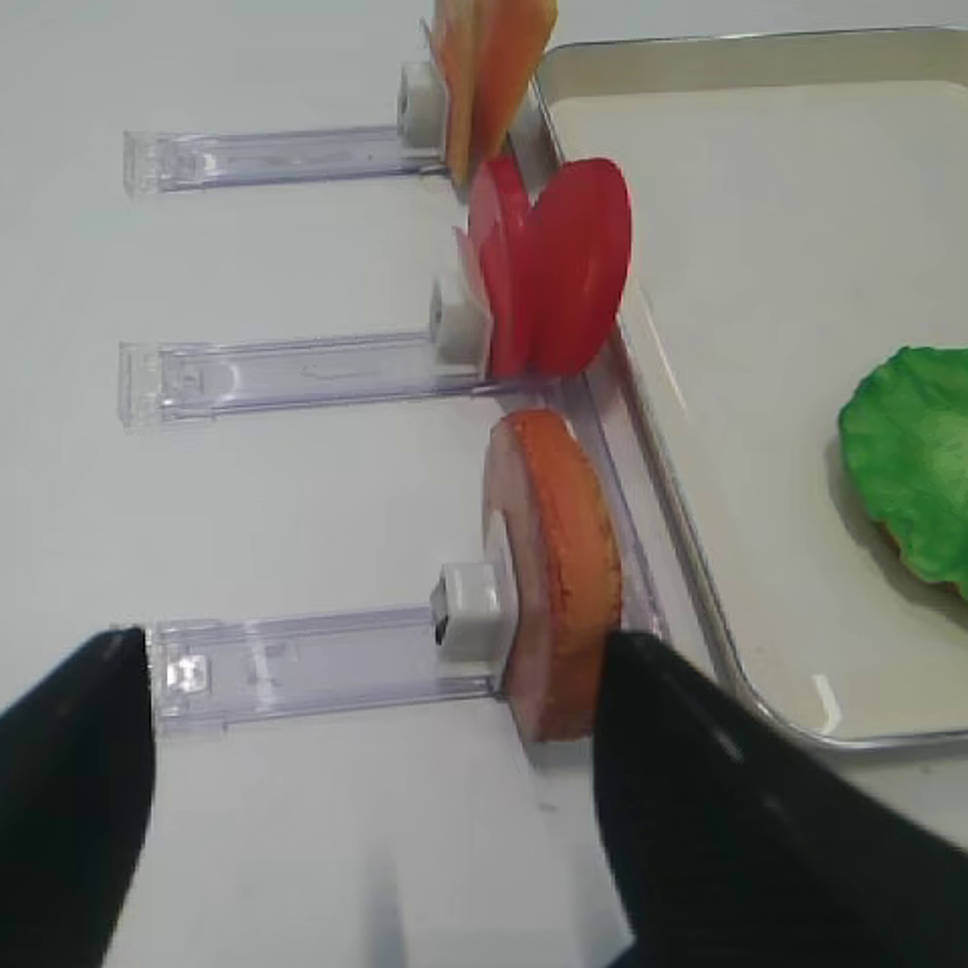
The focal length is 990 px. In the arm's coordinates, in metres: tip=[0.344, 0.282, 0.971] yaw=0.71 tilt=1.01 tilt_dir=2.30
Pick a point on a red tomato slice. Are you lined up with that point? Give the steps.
Red tomato slice: at (581, 222)
Going straight down, the gripper lands at: (384, 953)
Error right in the picture ≈ 0.071 m
Error up in the picture ≈ 0.212 m
Picture right, in the arm's axes = (cos(yaw), sin(yaw)) = (cos(0.71), sin(0.71)) = (0.758, 0.652)
Picture up, in the arm's axes = (-sin(yaw), cos(yaw)) = (-0.652, 0.758)
Move = error right · picture right + error up · picture up = 0.071 · (0.758, 0.652) + 0.212 · (-0.652, 0.758) = (-0.084, 0.207) m
New position = tip + move = (0.344, 0.282) + (-0.084, 0.207) = (0.260, 0.489) m
Distance to move = √((-0.084)² + 0.207²) = 0.223 m
Lined up (within 0.02 m)? 0.223 ≥ 0.02, so no
